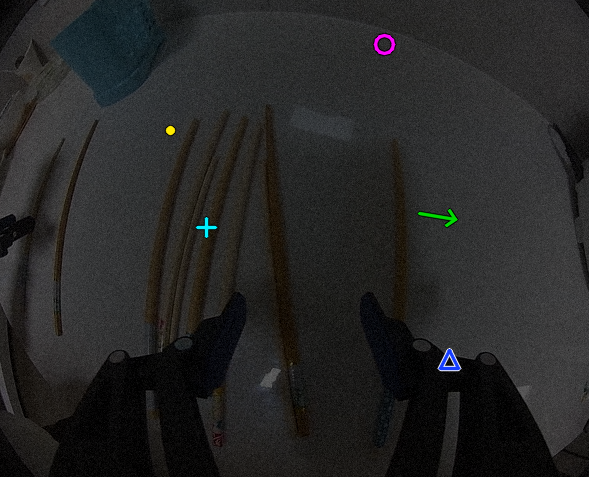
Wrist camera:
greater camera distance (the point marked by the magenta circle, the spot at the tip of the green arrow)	the point marked by the magenta circle
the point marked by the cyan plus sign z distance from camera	15 cm
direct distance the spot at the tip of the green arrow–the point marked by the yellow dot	24 cm
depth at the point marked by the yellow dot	17 cm
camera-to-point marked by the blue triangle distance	7 cm
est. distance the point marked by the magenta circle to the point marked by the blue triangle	30 cm
